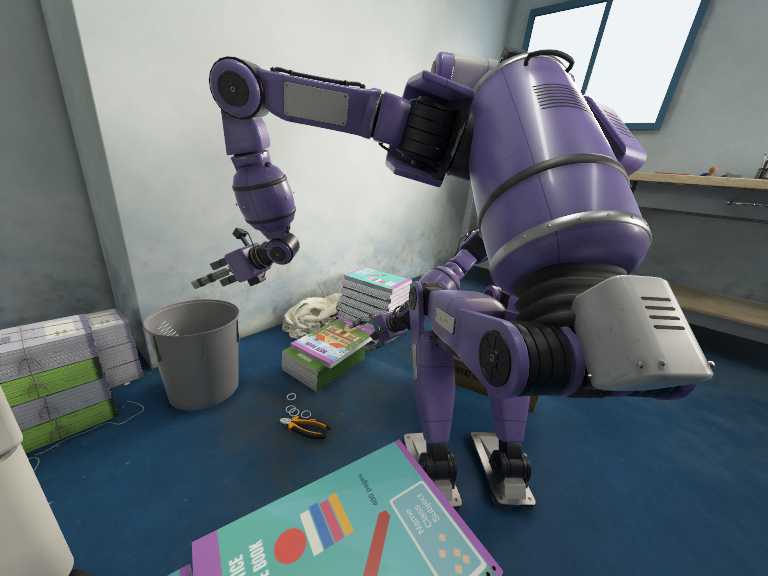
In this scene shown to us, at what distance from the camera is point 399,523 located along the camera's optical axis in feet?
1.168

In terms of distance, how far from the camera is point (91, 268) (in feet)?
3.694

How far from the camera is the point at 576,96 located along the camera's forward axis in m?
0.484

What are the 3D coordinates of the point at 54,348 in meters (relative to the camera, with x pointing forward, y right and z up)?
(0.690, -0.779, -0.143)

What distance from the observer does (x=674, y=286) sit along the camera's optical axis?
1858 mm

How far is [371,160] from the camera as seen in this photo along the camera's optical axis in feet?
5.060

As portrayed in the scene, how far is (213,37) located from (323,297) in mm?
1078

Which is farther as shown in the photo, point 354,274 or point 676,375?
point 354,274

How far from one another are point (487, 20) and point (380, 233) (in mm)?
1677

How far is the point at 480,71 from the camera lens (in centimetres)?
64.9

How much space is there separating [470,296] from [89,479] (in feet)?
3.100

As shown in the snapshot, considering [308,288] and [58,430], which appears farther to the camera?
[308,288]

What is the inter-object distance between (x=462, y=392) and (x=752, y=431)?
3.373 feet

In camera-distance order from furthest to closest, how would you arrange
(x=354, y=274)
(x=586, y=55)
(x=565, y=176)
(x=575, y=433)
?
(x=586, y=55)
(x=354, y=274)
(x=575, y=433)
(x=565, y=176)

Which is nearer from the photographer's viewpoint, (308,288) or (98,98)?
(98,98)

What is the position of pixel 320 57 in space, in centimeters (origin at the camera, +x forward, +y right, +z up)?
(115.9, -25.2, 91.6)

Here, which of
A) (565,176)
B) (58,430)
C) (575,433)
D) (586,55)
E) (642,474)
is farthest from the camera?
(586,55)

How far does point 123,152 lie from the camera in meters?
0.805

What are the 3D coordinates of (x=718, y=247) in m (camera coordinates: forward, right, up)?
(1.809, 2.074, 0.251)

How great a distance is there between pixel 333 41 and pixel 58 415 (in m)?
1.522

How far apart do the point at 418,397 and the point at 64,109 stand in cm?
144.7

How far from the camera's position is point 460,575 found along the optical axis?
0.315 m

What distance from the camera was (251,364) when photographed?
1105 millimetres
